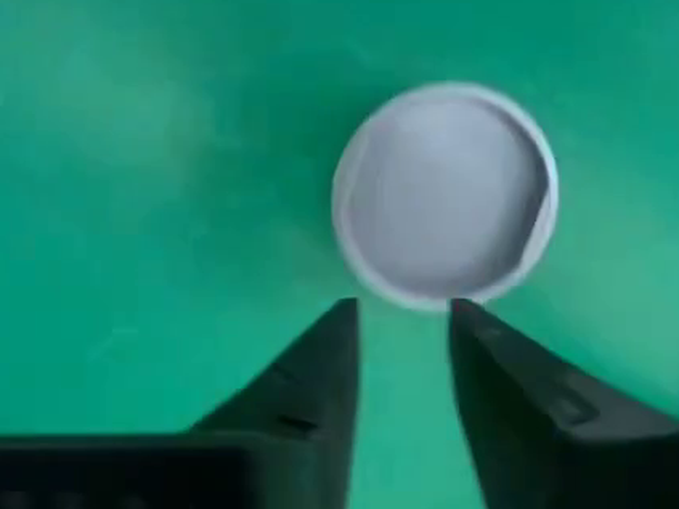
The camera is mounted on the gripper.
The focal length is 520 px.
**Question:** Give me the in-plane correction for aiming the gripper at the single round silver-topped can located at (448, 217). A rough figure will do. Use a full sentence.
**Answer:** For a straight-on approach to the single round silver-topped can located at (448, 217), shift the end effector 15 millimetres right and 5 millimetres up.

**Question:** What's the forward offset of the single round silver-topped can located at (448, 217) from the fingertips along the tool axis? A rough figure will do. Use a full sentence.
**Answer:** Ignoring sideways offset, the single round silver-topped can located at (448, 217) is ahead of the fingertips along the gripper's axis by 56 millimetres.

